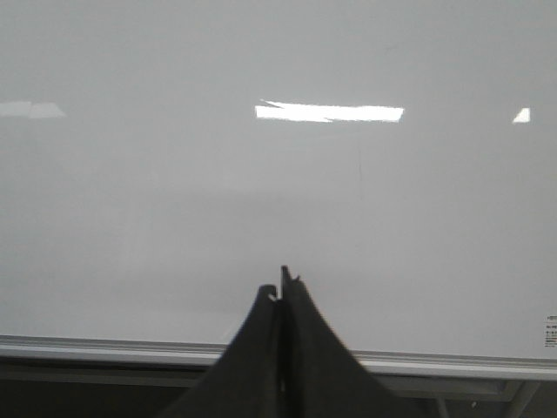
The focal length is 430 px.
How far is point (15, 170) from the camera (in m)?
0.353
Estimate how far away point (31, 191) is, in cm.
35.5
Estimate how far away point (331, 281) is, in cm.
36.9
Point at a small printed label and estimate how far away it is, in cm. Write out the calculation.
Pixel: (551, 330)
Edges: (550, 315), (550, 347)
Span in the image = 347 - 315 = 32 px
Physical span ≈ 2.9 cm
Distance = focal length * physical span / span in the image = 430 * 2.9 / 32 = 39.0 cm
